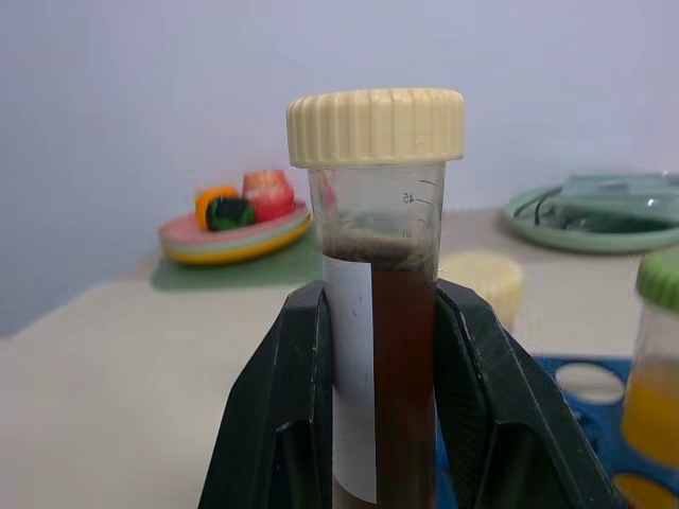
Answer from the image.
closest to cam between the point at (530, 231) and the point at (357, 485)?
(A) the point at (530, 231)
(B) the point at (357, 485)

(B) the point at (357, 485)

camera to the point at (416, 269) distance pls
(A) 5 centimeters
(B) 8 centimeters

(B) 8 centimeters

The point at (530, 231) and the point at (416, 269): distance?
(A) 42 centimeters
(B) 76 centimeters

(A) 42 centimeters

